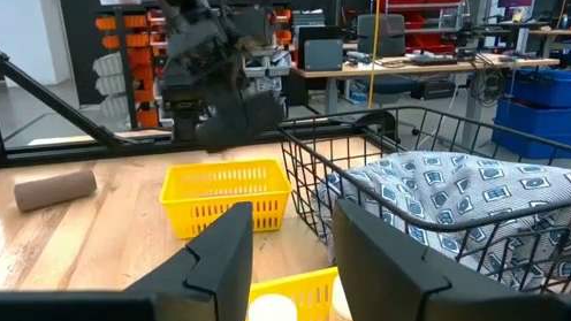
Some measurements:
> Say the depth of the surface at column 244, row 252. (in m)
I'd estimate 0.08m.
> If you measured from the camera, would the surface at column 439, row 58 or the surface at column 509, row 9 be closer?
It's the surface at column 439, row 58.
> More than 0.2m between the camera and the surface at column 366, row 244? Yes or no?
no
